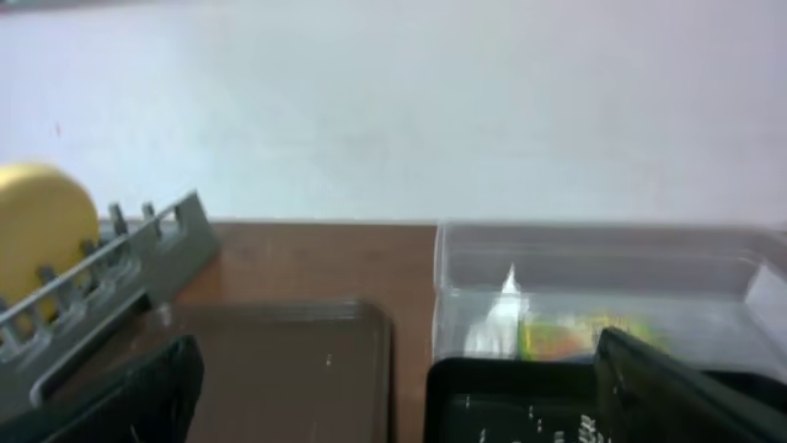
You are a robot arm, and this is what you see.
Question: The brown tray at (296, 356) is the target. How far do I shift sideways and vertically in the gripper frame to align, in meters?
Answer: left 0.09 meters, down 0.22 meters

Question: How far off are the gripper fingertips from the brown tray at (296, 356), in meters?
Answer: 0.33 meters

